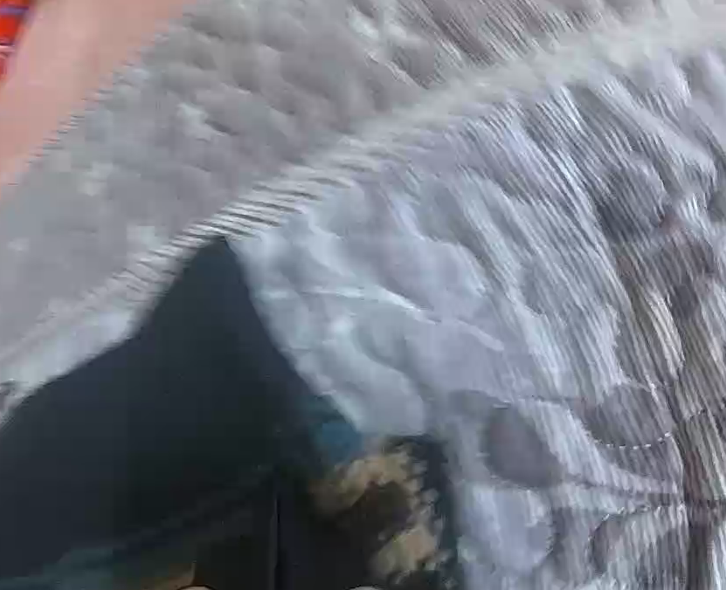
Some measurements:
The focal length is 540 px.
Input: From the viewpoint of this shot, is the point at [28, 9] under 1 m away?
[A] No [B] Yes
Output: [B]
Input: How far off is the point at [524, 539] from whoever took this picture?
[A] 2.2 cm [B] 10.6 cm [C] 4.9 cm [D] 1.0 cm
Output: [B]
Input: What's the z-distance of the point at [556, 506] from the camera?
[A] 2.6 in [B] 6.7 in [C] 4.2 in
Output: [C]
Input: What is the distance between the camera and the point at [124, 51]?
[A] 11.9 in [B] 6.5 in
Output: [A]
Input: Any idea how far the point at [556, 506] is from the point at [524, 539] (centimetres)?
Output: 1.0 cm
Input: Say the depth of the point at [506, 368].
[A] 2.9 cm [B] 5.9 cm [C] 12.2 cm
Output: [C]
